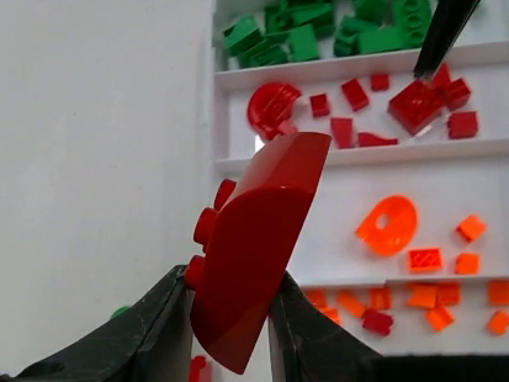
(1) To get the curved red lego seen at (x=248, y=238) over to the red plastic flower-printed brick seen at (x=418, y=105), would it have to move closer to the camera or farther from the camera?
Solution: Farther.
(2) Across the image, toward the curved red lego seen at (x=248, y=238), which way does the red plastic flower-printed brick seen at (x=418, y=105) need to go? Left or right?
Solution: Left.
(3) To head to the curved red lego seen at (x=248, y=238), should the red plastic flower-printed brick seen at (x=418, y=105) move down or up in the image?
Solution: Down.
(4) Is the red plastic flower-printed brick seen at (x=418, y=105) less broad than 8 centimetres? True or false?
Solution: True.
